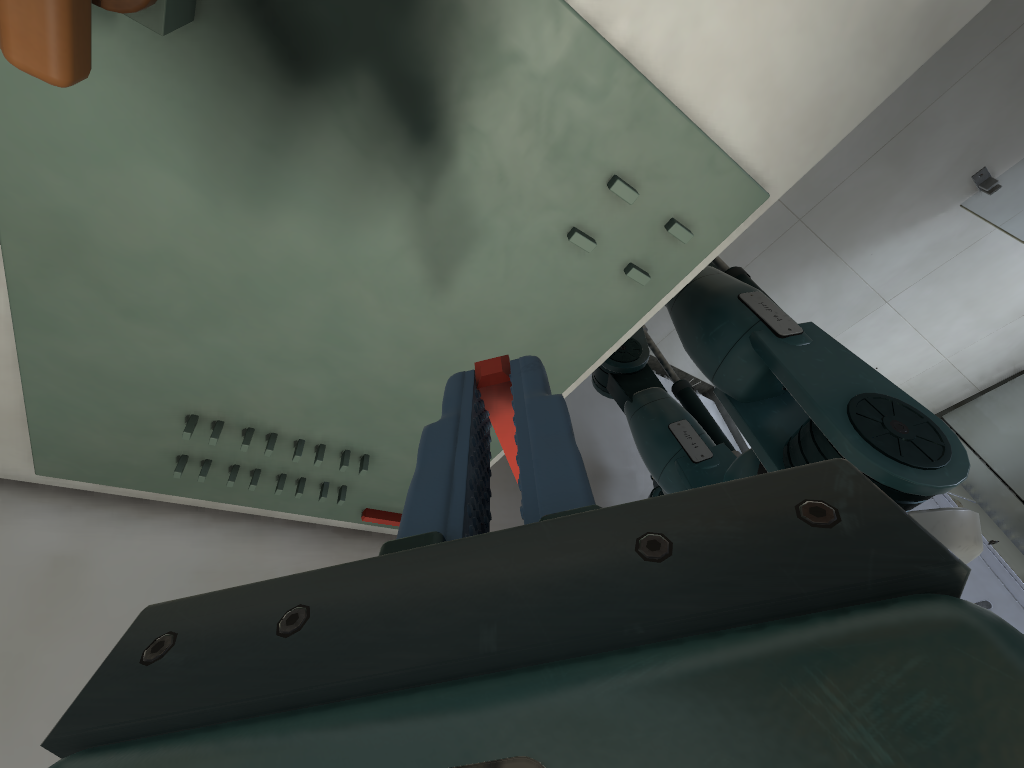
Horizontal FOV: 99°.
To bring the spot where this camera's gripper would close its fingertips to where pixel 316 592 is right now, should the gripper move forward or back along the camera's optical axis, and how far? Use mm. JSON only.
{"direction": "back", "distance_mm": 89}

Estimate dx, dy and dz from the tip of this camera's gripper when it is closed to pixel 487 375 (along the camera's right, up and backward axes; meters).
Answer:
(-0.004, 0.004, 0.012)

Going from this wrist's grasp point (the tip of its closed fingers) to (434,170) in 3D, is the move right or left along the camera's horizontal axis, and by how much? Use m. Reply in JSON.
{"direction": "left", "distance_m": 0.041}

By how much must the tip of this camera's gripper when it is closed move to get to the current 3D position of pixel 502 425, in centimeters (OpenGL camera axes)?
(0.1, -1.3, -0.5)

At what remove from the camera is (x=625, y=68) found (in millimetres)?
230

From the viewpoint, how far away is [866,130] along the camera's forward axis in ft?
3.532

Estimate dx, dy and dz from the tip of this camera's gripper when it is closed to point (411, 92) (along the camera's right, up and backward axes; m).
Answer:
(-0.048, 0.153, -0.075)

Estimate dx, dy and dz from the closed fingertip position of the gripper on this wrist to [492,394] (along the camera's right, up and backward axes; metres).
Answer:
(-0.002, -0.002, 0.008)

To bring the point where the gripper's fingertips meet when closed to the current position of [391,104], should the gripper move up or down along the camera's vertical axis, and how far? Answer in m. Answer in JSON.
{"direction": "up", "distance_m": 0.149}

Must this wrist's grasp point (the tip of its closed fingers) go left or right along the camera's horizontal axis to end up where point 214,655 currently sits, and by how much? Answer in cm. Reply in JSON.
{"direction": "left", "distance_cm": 3.6}

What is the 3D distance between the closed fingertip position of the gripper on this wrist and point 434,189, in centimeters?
17.0

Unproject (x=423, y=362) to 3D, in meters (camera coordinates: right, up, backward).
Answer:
(-0.075, 0.018, -0.372)

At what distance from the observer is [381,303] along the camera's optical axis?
32.2 centimetres

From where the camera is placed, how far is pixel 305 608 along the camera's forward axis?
6.2cm

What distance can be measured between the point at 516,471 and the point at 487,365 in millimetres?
58

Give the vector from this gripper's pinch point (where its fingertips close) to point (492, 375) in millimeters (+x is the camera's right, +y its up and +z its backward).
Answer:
(-2, 4, 12)

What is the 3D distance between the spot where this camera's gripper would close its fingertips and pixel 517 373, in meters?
0.017

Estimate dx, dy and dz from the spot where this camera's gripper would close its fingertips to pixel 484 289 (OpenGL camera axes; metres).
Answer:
(-0.016, 0.072, -0.171)
